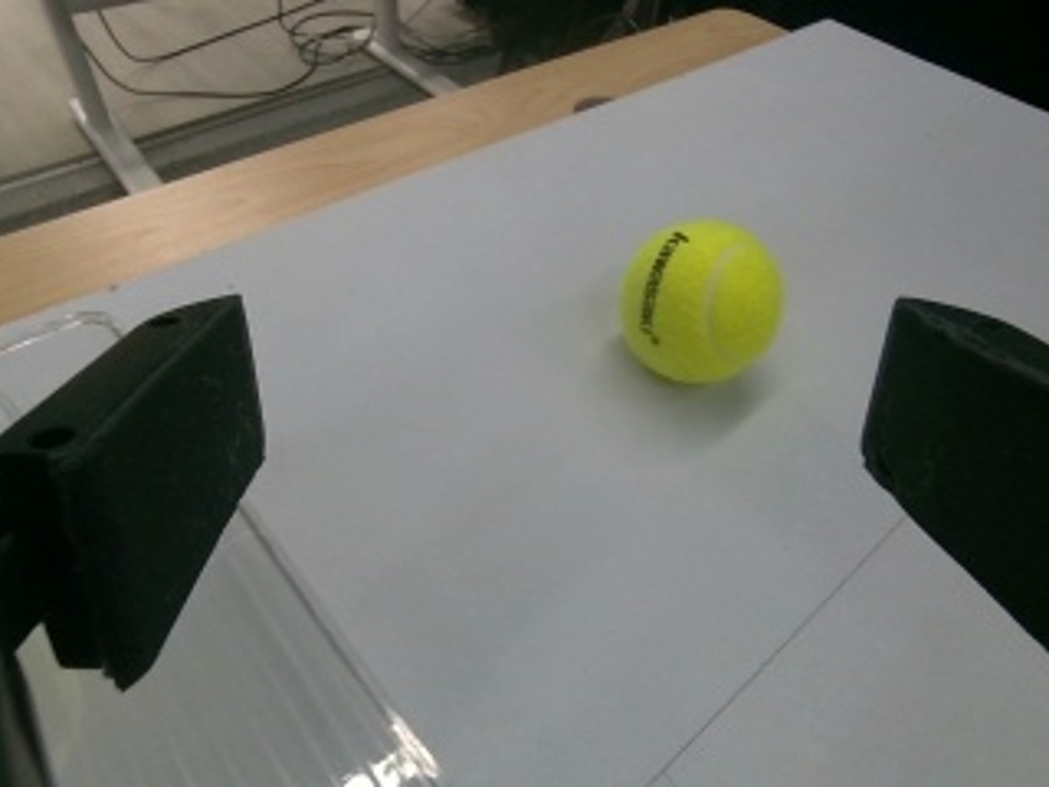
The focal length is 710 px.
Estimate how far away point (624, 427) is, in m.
0.29
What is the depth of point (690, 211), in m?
0.40
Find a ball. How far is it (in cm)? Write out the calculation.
Pixel: (703, 303)
Opposite edges: (703, 221), (703, 382)
Span in the image = 382 - 221 = 161 px
True span ≈ 6.3 cm
Distance = focal length × true span / span in the image = 710 × 6.3 / 161 = 27.8 cm
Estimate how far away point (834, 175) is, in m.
0.44
